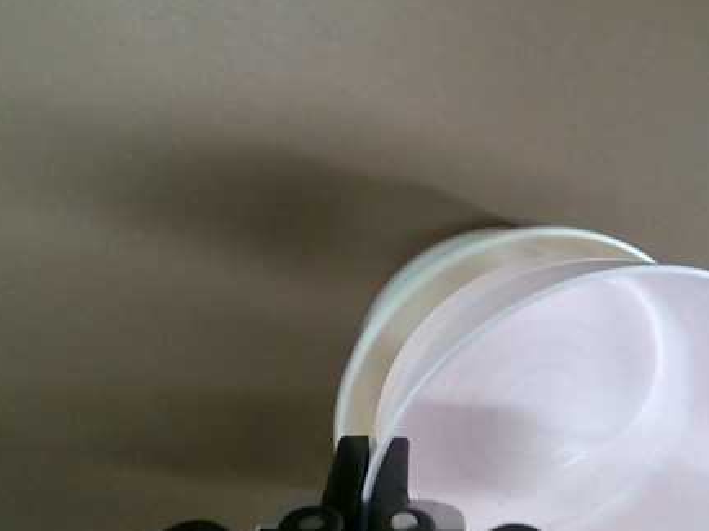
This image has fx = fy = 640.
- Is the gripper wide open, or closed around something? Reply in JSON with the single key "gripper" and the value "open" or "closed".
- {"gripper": "closed"}
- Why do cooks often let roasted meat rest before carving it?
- So it keeps more of its juices
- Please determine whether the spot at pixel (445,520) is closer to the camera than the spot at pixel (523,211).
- Yes
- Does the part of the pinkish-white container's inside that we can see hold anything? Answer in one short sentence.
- No, the part in view looks empty.
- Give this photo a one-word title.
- Bowls
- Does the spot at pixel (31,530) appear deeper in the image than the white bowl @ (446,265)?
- Yes
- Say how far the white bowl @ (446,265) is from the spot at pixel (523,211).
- Estimated: 3.9cm.
